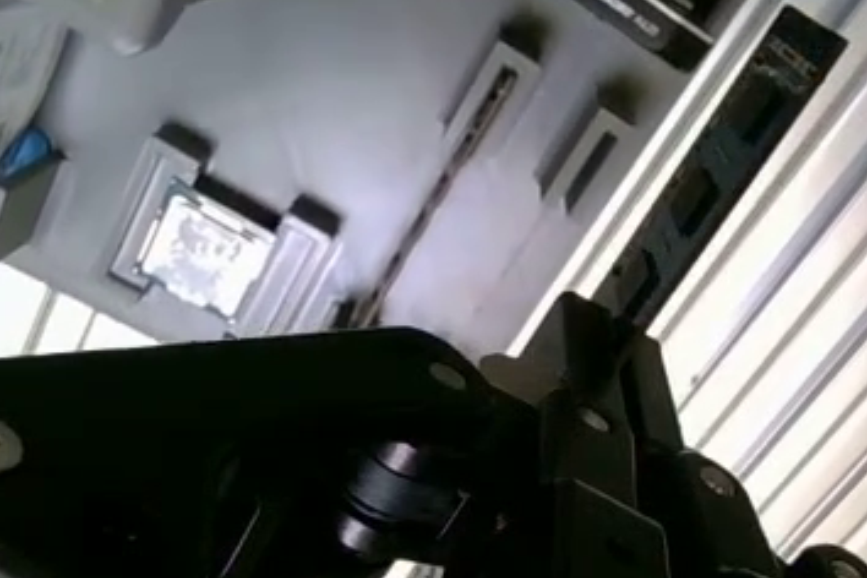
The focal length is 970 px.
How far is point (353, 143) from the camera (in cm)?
31.3
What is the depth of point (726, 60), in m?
0.307
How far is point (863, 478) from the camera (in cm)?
38.5
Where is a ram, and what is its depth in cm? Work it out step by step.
Position in the image: (723, 167)
Edge pixels: (621, 315), (817, 22)
Size in pixels = √((817 − 621)² + (315 − 22)²) = 353 px
Real size ≈ 5.2 cm
Depth = focal length × real size ÷ size in pixels = 970 × 5.2 ÷ 353 = 14.3 cm
